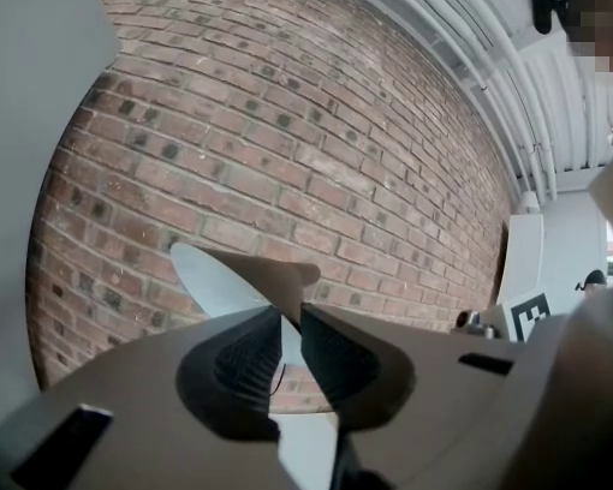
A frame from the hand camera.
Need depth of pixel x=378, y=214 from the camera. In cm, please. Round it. Approx. 49 centimetres.
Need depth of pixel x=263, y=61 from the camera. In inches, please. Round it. Approx. 12 inches.
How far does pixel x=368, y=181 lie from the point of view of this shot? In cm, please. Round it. Approx. 47 centimetres.
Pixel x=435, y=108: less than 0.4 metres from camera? Nope.
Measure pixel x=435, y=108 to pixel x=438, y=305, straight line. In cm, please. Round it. Approx. 86 centimetres.
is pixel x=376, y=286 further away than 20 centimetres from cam Yep.
